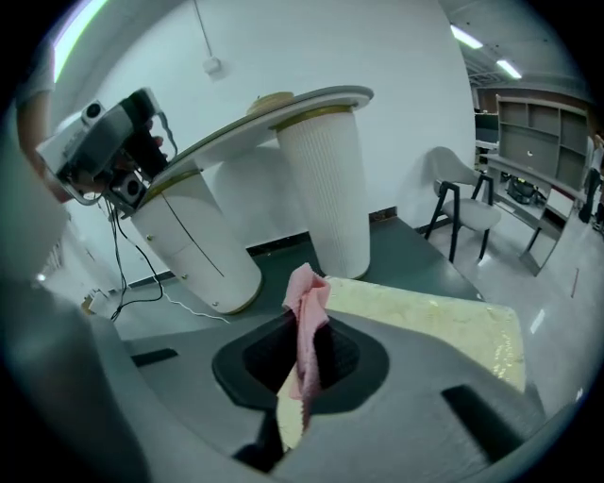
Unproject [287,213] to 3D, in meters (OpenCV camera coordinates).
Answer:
(-0.112, -0.168, 0.985)

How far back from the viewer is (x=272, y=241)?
1.099 m

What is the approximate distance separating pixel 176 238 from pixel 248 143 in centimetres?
49.7

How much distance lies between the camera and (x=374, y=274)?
0.692 meters

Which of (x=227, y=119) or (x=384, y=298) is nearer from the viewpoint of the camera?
(x=384, y=298)

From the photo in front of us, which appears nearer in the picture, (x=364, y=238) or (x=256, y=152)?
(x=364, y=238)

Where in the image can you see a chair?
(462, 202)

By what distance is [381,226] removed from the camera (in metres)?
0.988

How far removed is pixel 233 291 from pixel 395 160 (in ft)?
4.258

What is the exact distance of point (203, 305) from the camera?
0.834m

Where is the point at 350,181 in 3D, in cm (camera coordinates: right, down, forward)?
(15.6, -18.5, 43.9)

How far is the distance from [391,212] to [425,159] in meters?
0.500

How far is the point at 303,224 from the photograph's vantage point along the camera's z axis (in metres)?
1.040

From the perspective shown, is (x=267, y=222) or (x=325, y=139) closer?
(x=325, y=139)

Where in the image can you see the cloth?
(306, 302)

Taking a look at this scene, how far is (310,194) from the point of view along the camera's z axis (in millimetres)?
474

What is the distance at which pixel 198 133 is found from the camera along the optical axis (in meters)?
0.642

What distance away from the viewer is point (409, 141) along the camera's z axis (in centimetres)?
73.3

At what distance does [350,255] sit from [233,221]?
2.760 ft
